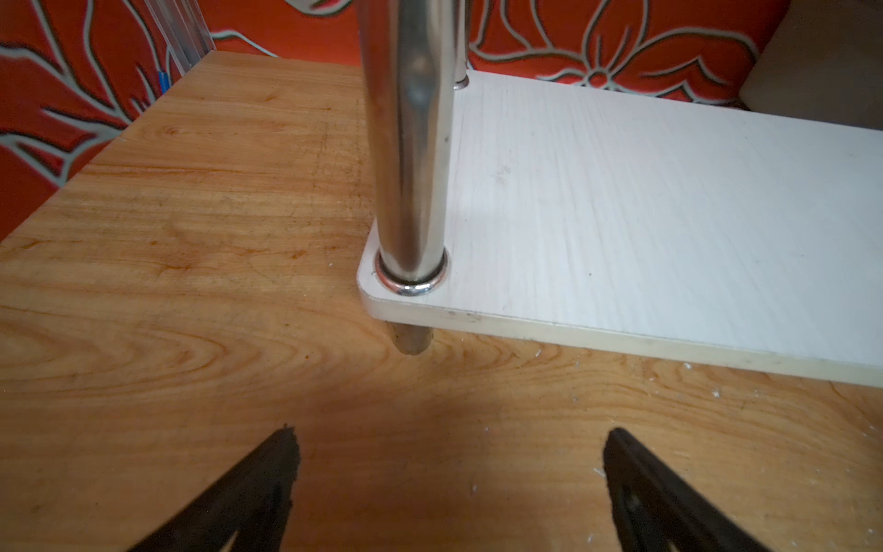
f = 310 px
pointing at the chrome leg at pixel 406,29: required horizontal and vertical move
Give it in m.
0.008 left, 0.100 up

Robot, how far forward along the gripper's axis is the chrome leg at pixel 406,29 from your fingertips, in m?
0.017

